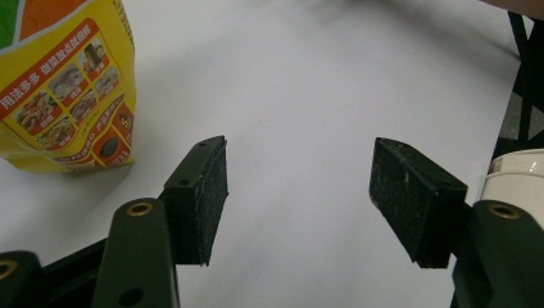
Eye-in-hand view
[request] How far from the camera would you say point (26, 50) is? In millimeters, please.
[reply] Roughly 95 mm.
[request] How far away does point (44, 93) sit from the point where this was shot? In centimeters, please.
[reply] Roughly 10.6 cm.
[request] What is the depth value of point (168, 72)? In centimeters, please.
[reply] Roughly 22.4 cm.
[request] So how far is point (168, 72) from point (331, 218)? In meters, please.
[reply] Roughly 0.171 m.
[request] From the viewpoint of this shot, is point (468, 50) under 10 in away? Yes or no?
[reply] No.
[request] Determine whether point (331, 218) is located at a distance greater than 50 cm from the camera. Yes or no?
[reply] No.
